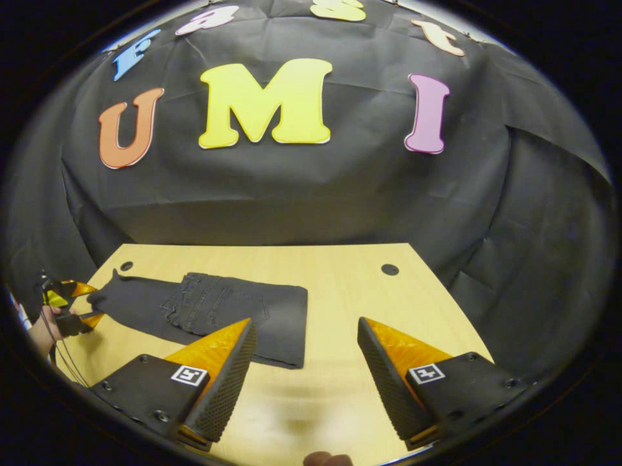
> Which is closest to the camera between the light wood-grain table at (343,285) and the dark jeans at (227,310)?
The dark jeans.
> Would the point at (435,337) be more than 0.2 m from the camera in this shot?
Yes.
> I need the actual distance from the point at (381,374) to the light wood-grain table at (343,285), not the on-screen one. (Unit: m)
Approx. 0.439 m.
